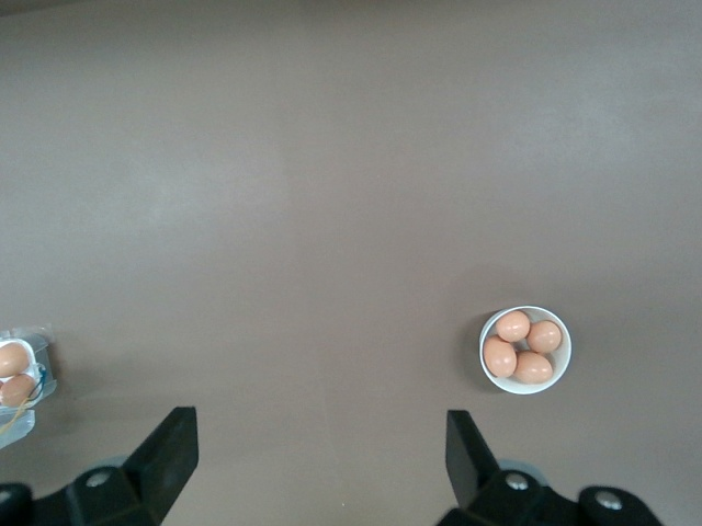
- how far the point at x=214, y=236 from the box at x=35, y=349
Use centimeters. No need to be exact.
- 30 cm
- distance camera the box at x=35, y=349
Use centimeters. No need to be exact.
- 59 cm
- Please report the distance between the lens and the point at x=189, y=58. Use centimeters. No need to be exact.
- 56 cm
